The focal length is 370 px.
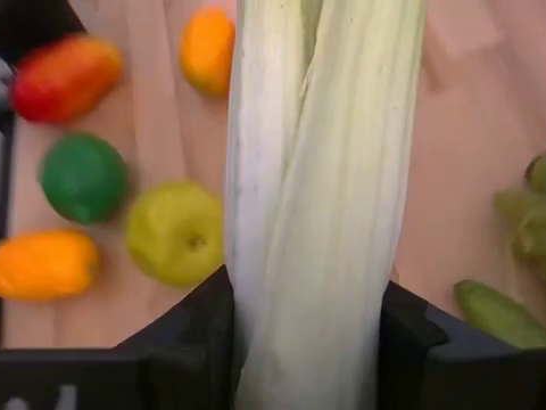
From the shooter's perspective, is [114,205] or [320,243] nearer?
[320,243]

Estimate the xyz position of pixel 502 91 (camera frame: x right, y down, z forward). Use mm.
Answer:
(167, -83, 273)

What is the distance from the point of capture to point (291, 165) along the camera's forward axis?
0.075 m

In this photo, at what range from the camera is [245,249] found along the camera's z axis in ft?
0.262

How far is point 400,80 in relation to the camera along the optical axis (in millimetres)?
77

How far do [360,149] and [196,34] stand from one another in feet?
0.937

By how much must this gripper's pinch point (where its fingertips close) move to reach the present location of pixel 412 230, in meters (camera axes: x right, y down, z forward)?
(0.089, -0.002, 0.146)

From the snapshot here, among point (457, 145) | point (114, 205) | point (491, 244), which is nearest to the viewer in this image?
point (491, 244)

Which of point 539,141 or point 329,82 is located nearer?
point 329,82

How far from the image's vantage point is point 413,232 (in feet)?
0.835

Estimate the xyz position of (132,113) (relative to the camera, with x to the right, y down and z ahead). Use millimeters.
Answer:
(-140, -91, 362)

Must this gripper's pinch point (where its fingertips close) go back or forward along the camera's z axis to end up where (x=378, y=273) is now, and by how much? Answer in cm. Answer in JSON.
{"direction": "back", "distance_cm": 3.3}

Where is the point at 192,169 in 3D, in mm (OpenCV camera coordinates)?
(-70, -31, 319)

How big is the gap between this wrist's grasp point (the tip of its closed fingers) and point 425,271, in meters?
0.166

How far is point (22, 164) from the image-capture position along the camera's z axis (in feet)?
1.248

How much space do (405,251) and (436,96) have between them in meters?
0.124

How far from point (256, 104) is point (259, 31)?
0.052 ft

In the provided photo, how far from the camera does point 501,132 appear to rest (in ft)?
0.863

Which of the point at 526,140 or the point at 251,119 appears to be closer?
the point at 251,119

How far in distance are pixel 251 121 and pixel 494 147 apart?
242mm

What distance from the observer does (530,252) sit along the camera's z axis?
0.206 meters

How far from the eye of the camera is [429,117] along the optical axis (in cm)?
28.0

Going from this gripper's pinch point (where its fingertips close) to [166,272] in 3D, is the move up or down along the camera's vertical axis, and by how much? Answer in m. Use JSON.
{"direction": "down", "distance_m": 0.024}

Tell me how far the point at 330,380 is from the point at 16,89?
0.399m

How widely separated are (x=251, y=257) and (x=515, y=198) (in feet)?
0.667

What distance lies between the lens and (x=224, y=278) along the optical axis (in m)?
0.087

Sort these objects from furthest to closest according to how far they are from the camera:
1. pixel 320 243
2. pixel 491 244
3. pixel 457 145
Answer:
pixel 457 145 → pixel 491 244 → pixel 320 243
